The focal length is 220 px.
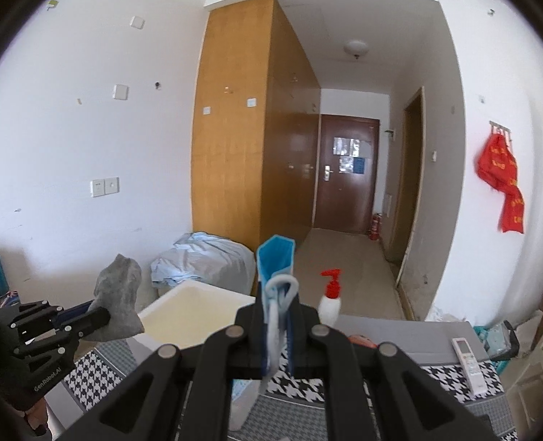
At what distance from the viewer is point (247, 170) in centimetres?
145.0

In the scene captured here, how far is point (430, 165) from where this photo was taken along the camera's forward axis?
1445mm

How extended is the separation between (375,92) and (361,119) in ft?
2.003

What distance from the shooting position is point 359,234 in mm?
3706

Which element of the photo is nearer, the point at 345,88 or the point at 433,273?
the point at 433,273

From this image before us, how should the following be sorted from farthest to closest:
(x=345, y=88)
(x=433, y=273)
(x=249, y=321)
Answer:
(x=345, y=88), (x=433, y=273), (x=249, y=321)

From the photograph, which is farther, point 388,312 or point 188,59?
point 388,312

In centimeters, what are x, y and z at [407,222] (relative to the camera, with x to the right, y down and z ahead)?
(167.4, 0.7, 237.3)

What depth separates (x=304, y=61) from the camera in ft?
6.904

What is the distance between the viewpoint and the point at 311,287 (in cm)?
203.8

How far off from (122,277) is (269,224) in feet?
5.029

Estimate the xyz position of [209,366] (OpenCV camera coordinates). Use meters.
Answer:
(-0.020, 0.047, 0.058)

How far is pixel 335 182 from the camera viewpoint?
3.670 meters

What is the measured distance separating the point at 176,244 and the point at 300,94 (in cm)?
194.0

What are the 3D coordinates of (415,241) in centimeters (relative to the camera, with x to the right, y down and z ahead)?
(129.7, 17.4, 169.5)

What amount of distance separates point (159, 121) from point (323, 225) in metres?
3.251

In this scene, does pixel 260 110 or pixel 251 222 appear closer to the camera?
pixel 260 110

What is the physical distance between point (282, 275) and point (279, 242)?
0.016 m

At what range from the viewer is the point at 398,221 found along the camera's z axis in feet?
8.004

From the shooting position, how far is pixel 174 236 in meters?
1.523

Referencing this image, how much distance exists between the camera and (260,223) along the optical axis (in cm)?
151.2

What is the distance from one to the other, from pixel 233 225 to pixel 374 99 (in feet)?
10.918

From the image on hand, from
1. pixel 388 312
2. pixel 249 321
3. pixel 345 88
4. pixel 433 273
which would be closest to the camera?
pixel 249 321
